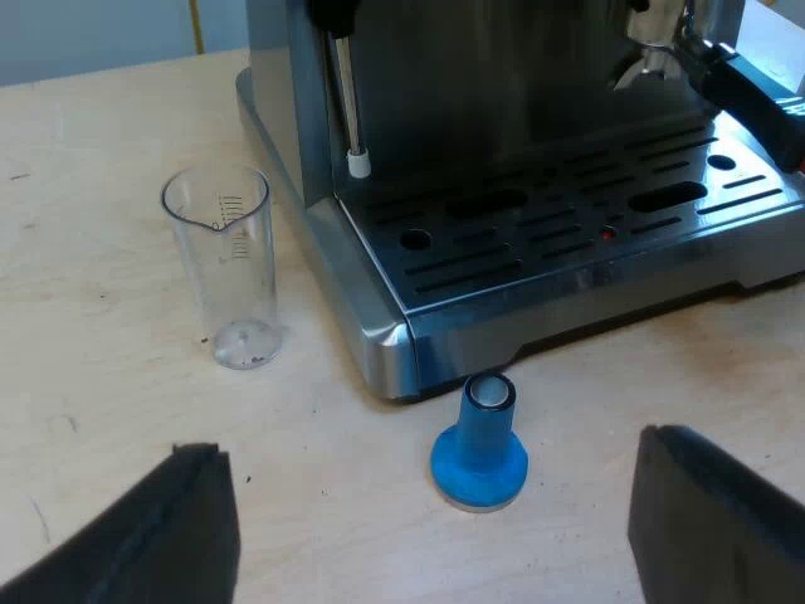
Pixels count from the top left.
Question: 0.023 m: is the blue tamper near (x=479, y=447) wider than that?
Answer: yes

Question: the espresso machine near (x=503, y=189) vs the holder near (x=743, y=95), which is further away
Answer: the espresso machine

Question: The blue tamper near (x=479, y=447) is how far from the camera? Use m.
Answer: about 0.367 m

